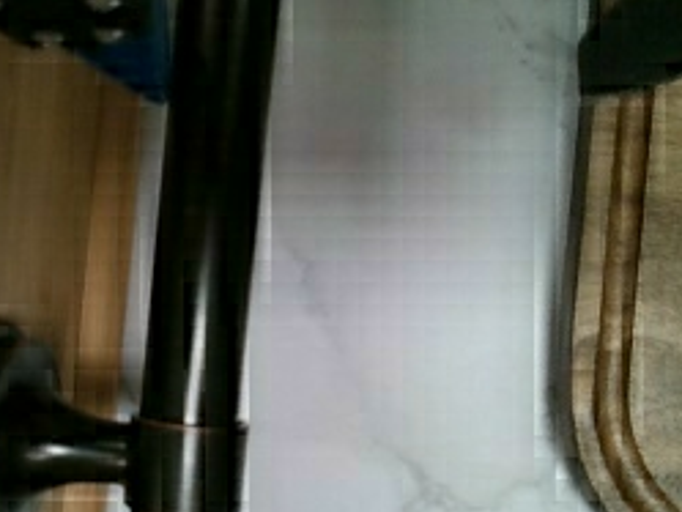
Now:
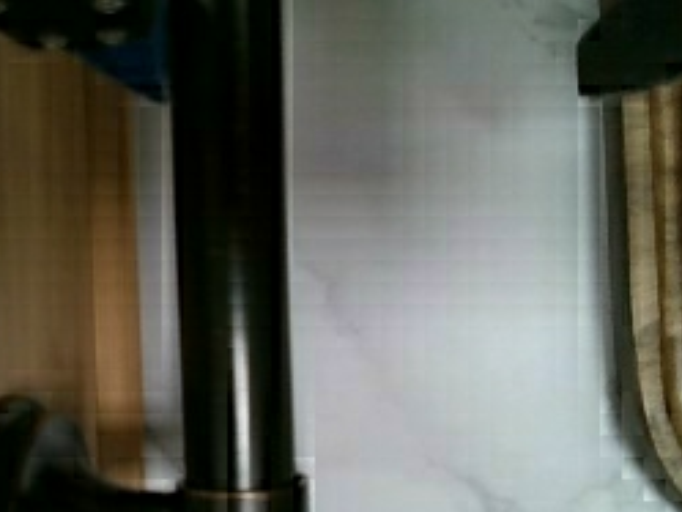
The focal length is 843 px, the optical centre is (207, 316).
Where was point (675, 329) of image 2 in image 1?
[612, 345]
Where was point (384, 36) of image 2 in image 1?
[386, 43]
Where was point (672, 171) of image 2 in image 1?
[629, 199]
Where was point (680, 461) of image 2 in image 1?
[600, 465]
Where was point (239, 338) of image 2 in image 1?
[203, 290]
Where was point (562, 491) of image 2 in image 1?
[493, 483]
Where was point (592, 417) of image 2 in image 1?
[529, 418]
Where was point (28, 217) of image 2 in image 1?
[32, 163]
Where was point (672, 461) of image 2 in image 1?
[593, 464]
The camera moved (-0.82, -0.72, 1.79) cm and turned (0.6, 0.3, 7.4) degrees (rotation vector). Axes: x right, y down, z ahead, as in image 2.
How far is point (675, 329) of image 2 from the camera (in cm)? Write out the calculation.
In image 1: (612, 345)
Lens distortion: small
Without the rotation = (612, 345) rotated by (-0.6, -0.3, -7.4) degrees = (608, 302)
Parallax in x = 608 - 675 = -67 px
Pixels from centre = 608 - 207 = 401 px
Depth = (focal length * move right - pixels from centre * move ahead) / parallax = (843 * (-0.82) - 401 * 1.79) / (-67) = (-691.26 - 717.79) / (-67) = -1409.05 / (-67) = 21.0 cm
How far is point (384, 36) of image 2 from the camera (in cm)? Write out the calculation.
In image 1: (386, 43)
Lens distortion: small
Without the rotation = (386, 43) rotated by (-0.6, -0.3, -7.4) degrees = (345, 33)
Parallax in x = 345 - 384 = -39 px
Pixels from centre = 345 - 207 = 138 px
Depth = (focal length * move right - pixels from centre * move ahead) / parallax = (843 * (-0.82) - 138 * 1.79) / (-39) = (-691.26 - 247.02) / (-39) = -938.28 / (-39) = 24.1 cm
